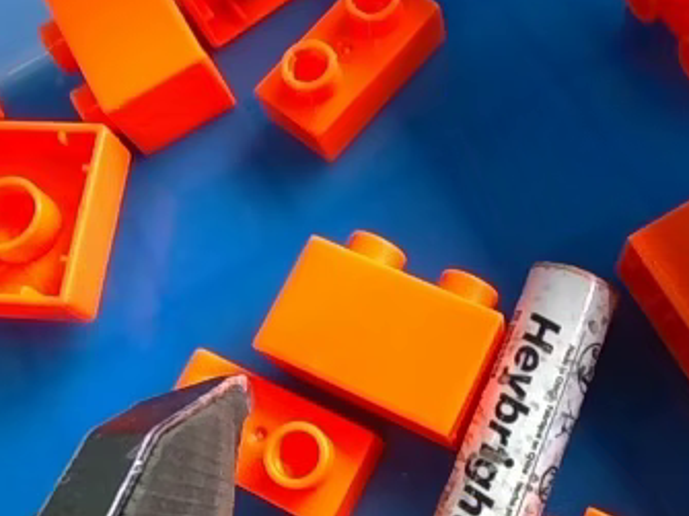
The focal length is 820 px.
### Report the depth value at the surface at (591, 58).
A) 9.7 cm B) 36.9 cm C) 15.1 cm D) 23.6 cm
C) 15.1 cm

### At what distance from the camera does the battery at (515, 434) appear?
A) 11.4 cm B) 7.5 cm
A) 11.4 cm

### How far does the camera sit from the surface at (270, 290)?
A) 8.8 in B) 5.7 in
B) 5.7 in

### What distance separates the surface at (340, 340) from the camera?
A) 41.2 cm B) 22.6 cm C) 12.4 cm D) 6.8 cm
C) 12.4 cm

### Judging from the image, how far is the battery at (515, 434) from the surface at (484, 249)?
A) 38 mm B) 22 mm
A) 38 mm

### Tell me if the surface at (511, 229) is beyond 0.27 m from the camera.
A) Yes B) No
B) No

